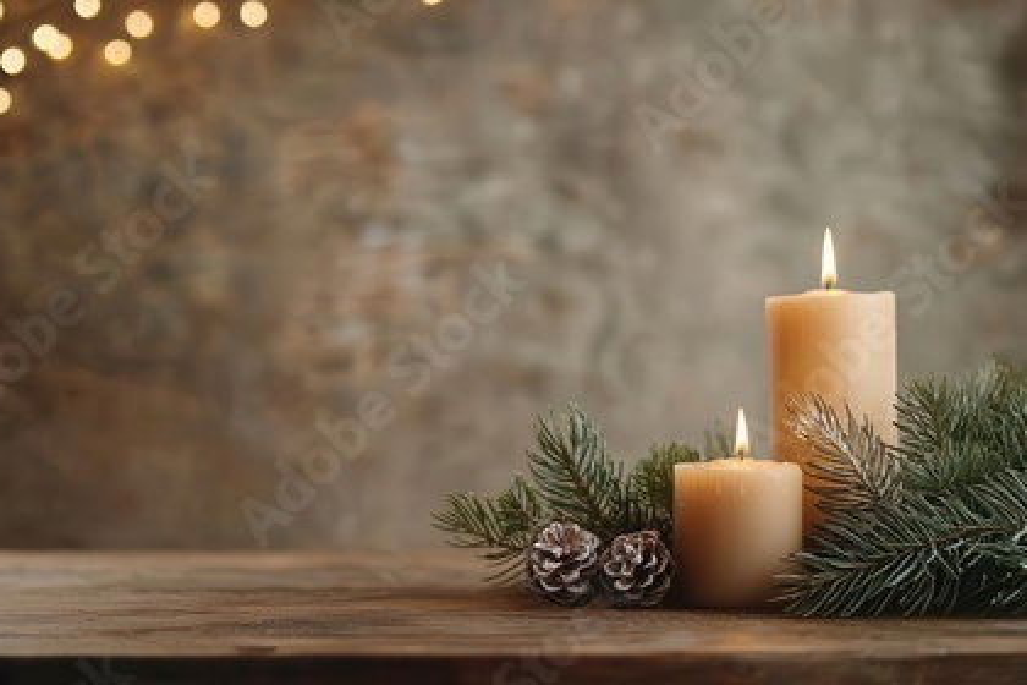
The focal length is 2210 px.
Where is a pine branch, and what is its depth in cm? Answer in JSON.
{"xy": [580, 475], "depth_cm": 130.6}
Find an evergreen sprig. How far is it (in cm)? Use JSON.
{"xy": [566, 495], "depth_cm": 131.8}
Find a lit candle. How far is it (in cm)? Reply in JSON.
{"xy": [830, 360], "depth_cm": 126.2}
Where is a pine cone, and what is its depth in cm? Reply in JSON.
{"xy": [563, 563], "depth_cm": 124.6}
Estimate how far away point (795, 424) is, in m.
1.253
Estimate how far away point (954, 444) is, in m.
1.266
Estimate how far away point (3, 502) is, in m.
1.974
